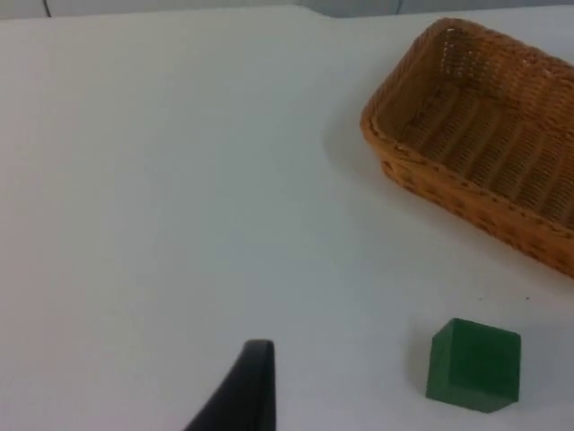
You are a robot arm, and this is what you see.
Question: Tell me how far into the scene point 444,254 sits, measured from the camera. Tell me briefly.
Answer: Seen from the camera, point 444,254 lies at a depth of 47.7 centimetres.

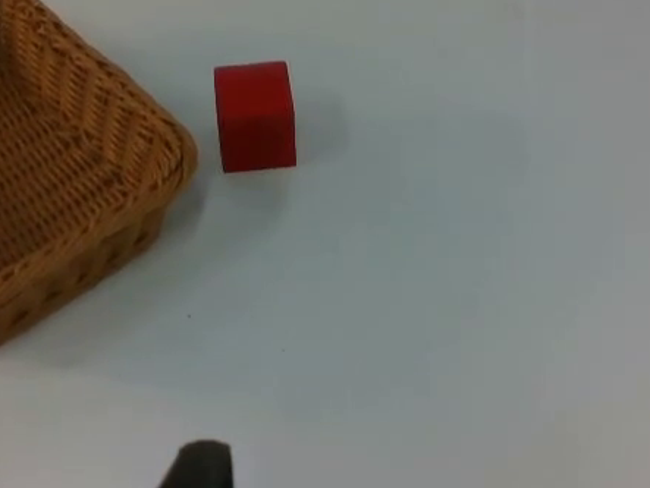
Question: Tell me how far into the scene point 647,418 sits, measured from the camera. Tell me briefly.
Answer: Seen from the camera, point 647,418 lies at a depth of 46.5 centimetres.

